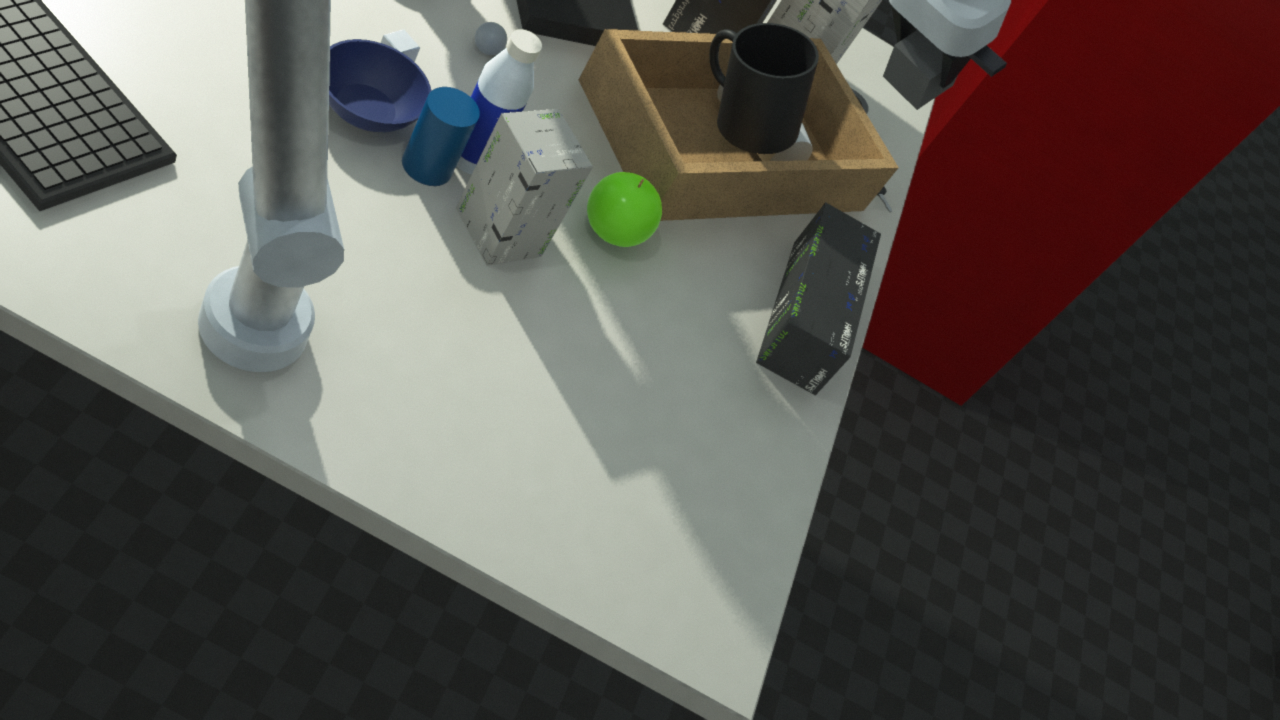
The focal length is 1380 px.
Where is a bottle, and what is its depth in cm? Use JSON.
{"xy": [501, 91], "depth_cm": 127.3}
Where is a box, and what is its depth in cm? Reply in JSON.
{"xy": [820, 300], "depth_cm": 135.5}
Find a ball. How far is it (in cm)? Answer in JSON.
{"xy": [491, 38], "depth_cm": 144.3}
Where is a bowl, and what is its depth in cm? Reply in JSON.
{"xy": [375, 85], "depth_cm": 136.2}
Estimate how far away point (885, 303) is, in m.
2.80
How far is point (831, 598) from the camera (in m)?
2.47
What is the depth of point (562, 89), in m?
1.49
